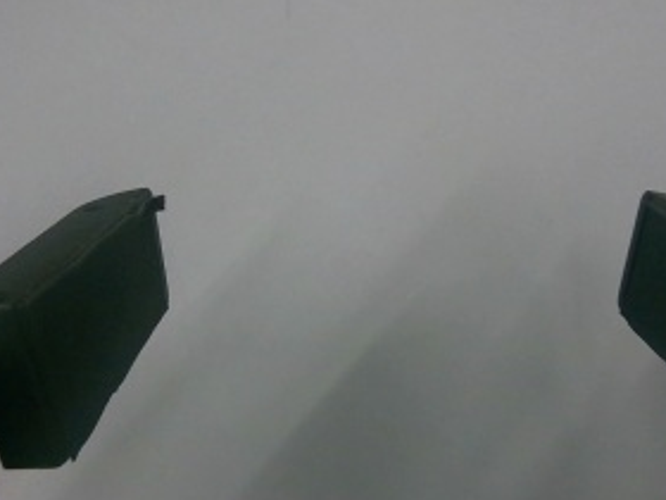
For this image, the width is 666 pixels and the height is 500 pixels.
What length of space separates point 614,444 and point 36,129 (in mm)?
237

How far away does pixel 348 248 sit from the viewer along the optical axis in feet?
0.49

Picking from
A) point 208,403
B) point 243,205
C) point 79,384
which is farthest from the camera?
point 243,205

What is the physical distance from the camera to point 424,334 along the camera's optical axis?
0.426 ft

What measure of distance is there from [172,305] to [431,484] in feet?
0.29

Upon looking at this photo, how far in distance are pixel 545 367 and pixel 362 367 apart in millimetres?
44

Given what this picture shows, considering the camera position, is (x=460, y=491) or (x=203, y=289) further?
(x=203, y=289)

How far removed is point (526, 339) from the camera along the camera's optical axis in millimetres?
122

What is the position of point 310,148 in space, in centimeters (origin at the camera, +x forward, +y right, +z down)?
(17.2, -0.7, -3.4)

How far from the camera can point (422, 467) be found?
115 millimetres

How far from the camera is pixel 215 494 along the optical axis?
0.413 feet

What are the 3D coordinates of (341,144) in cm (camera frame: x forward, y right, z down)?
(16.9, 0.3, -3.5)

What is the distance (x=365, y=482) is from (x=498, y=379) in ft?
0.13

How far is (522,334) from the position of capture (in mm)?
122

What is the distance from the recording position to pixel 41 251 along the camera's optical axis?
7.4cm

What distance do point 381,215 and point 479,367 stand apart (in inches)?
2.05

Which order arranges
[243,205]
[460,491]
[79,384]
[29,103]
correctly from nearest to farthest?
[79,384]
[460,491]
[243,205]
[29,103]

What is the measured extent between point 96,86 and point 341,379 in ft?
0.58

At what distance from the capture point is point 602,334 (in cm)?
11.7

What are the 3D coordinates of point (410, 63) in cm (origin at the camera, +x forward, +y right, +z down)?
(17.8, 2.7, -6.5)

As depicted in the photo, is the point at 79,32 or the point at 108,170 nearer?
the point at 108,170

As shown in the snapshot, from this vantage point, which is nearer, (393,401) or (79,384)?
(79,384)

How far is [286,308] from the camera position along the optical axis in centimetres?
14.5
